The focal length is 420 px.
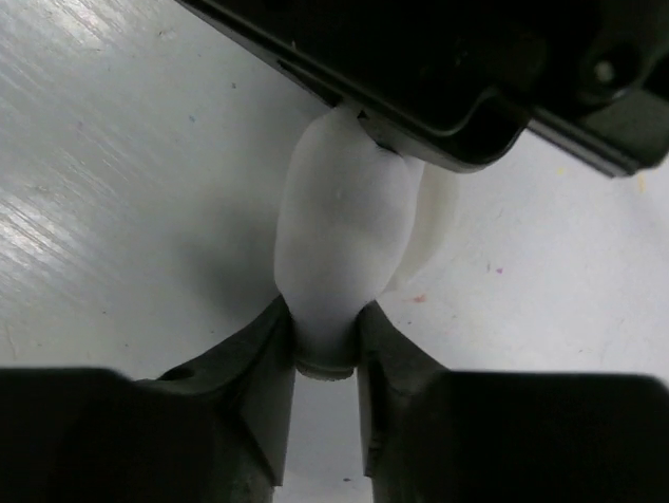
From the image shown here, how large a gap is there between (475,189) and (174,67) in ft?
0.396

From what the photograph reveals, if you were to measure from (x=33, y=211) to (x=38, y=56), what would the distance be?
0.044 m

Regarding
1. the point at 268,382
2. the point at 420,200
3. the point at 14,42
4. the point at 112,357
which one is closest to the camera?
the point at 268,382

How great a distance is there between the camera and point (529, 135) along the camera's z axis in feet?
0.576

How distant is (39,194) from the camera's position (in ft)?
0.399

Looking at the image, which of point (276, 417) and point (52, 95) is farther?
point (52, 95)

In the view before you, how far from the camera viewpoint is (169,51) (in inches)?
4.97

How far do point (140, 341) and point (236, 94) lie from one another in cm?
8.7

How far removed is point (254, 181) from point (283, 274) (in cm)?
3.7

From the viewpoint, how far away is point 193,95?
13.0 centimetres

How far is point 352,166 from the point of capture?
0.111 m

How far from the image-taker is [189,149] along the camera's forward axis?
13.3 centimetres

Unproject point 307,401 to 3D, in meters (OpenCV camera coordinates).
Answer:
(-0.010, 0.058, 0.162)

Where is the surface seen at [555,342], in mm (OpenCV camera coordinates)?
(109, 45, 202)

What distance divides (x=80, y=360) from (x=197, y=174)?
2.76 inches

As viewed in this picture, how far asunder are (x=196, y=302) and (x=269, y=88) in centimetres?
7.6

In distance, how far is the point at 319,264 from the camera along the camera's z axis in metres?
0.118

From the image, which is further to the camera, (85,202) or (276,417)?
(85,202)

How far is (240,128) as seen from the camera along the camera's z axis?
13.7 cm

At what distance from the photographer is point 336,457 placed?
171 mm

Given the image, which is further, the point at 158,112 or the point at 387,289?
the point at 387,289

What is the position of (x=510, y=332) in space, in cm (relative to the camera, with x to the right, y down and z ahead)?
(8.2, 3.8, 19.1)

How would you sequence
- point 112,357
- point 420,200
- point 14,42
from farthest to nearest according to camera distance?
point 420,200, point 112,357, point 14,42
